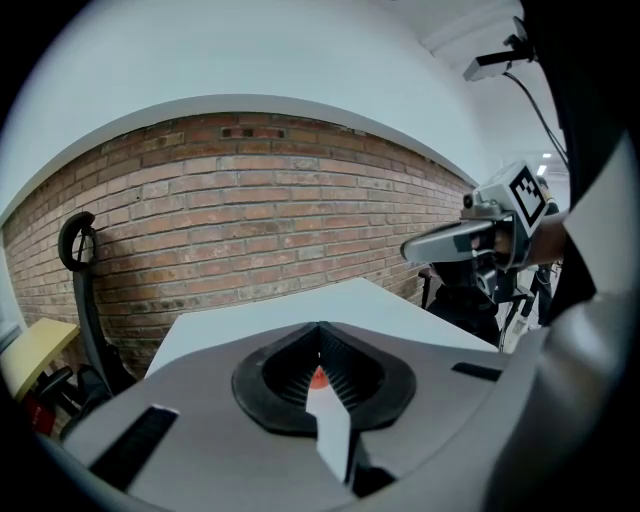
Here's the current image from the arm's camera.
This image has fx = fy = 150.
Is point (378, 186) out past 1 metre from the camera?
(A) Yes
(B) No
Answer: (B) No
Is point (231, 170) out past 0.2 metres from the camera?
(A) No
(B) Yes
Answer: (B) Yes
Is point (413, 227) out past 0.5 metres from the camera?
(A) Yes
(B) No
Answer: (A) Yes
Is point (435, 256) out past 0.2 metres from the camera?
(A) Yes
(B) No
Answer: (B) No
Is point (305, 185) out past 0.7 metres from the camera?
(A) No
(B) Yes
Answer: (A) No
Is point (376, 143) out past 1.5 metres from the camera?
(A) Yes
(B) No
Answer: (B) No
